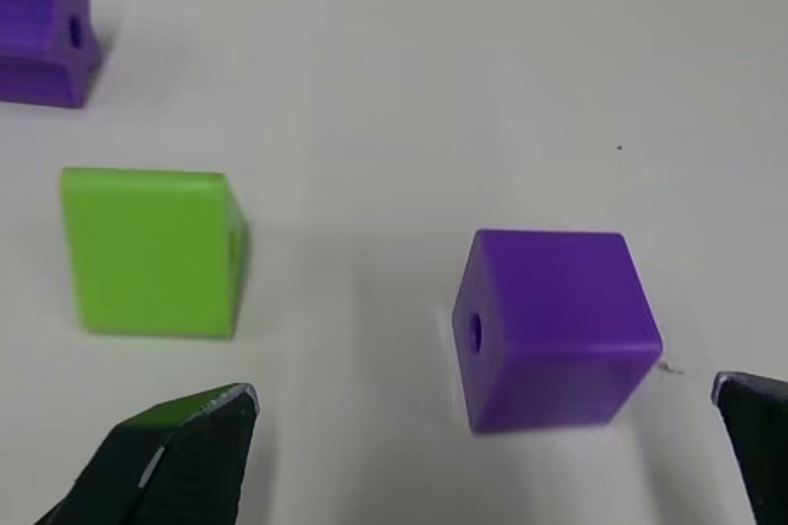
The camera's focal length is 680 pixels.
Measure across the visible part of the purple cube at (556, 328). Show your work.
Real span ≈ 3.8 cm
Endpoints: (548, 230), (565, 427)
Span in the image = √((565 - 548)² + (427 - 230)²) = 198 px
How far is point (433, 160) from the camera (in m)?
0.183
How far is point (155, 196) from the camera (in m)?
0.119
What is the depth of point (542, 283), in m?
0.120
